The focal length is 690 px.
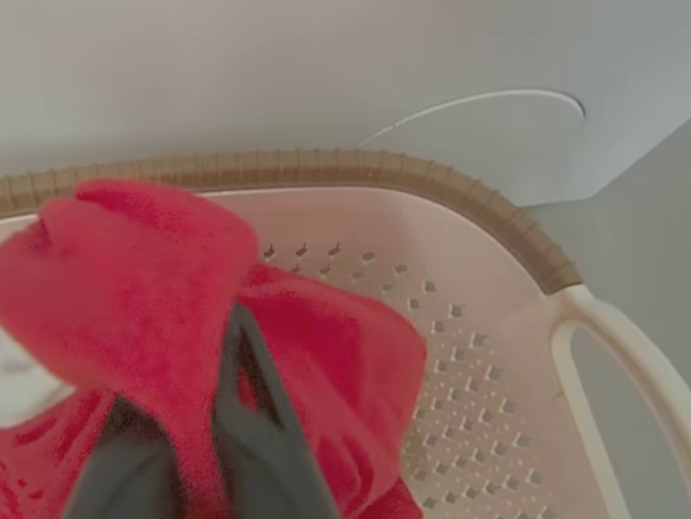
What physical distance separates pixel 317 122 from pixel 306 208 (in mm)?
49

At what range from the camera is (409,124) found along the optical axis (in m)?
0.283

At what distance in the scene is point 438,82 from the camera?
0.850 ft

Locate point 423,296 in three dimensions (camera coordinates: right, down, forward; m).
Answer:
(0.027, 0.013, 0.239)

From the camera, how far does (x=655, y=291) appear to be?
44.9 cm

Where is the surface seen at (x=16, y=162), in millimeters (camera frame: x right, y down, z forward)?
(-111, -33, 219)

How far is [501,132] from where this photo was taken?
0.318 m

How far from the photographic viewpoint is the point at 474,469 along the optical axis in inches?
9.42

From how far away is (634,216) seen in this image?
468mm

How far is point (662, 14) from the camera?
0.262 meters

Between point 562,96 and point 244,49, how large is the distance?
0.152 metres

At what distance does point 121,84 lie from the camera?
0.661ft

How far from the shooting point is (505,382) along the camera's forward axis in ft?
0.757

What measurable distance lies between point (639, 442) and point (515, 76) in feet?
0.765

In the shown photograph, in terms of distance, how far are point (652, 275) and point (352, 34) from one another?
1.018ft

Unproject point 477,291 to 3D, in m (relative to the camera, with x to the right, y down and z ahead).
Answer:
(0.042, 0.011, 0.231)
